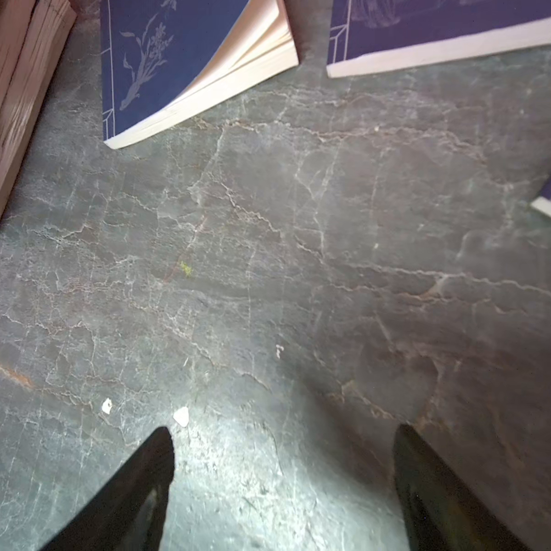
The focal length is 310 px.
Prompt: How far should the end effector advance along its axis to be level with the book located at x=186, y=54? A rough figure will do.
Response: About 147 mm.

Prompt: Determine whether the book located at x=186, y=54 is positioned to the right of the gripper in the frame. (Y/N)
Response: N.

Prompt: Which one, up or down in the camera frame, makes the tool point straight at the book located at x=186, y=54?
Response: Up.

